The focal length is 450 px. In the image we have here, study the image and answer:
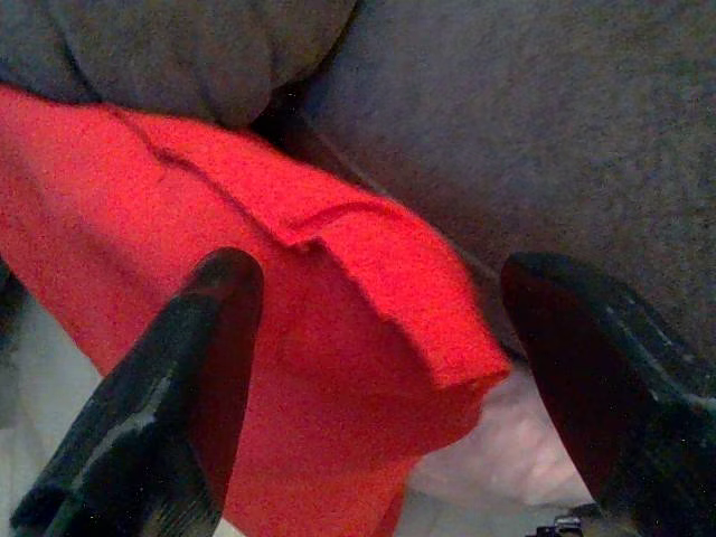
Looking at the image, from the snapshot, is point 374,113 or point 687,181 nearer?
point 687,181

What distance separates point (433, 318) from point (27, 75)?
0.492ft

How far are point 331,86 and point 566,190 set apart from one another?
0.10 m

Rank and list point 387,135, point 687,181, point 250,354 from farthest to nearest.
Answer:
point 387,135 → point 687,181 → point 250,354

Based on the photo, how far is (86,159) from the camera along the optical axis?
14.1 centimetres

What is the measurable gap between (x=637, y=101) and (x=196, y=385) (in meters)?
0.13

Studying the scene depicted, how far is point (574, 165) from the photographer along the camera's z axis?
0.429ft

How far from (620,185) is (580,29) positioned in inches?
1.78

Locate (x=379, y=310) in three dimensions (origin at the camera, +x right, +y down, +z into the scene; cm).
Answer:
(0.5, 0.9, 8.9)

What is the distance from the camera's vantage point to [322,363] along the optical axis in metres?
0.11

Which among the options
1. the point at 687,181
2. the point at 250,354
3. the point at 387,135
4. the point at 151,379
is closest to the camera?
the point at 151,379

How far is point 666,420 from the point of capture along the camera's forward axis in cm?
5.7

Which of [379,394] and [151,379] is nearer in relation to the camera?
[151,379]

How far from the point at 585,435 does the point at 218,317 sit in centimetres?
6.3

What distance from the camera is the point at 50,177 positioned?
0.15 metres

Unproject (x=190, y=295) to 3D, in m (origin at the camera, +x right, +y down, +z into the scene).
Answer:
(-0.027, 0.005, 0.074)

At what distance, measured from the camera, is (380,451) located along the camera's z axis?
12.8cm

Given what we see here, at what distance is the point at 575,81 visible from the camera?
0.13 metres

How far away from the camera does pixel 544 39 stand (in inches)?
5.19

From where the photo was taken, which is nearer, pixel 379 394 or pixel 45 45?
pixel 379 394

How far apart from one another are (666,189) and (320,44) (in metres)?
0.13

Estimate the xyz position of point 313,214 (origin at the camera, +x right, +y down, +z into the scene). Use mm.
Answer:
(-10, -11, 103)

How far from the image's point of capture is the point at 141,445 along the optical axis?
0.180 ft
